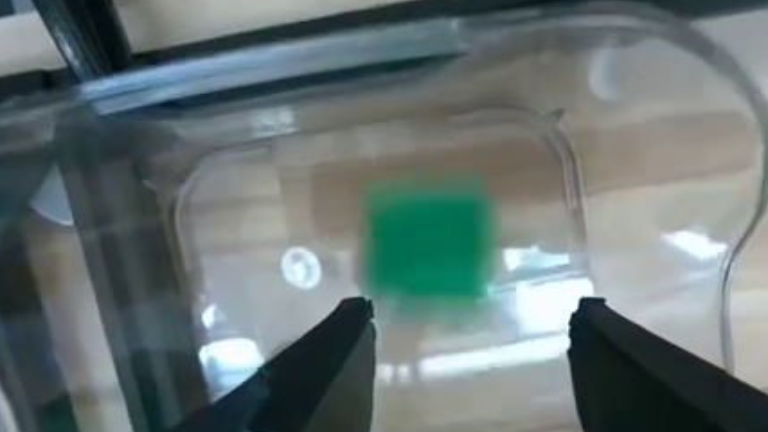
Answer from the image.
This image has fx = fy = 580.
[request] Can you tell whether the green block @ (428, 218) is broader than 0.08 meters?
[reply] No
